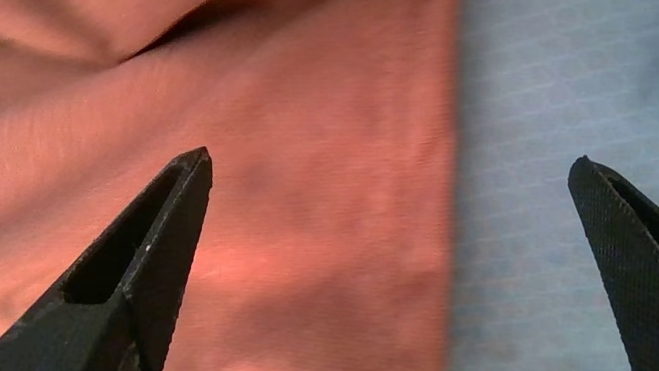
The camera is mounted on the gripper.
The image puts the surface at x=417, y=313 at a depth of 6 in.
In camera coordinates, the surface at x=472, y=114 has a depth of 6 in.
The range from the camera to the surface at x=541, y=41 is 6 in.
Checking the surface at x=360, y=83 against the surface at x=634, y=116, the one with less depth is the surface at x=634, y=116.
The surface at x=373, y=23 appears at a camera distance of 6 in.
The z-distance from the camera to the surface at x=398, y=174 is 6 in.
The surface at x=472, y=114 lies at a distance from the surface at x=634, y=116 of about 2 in.
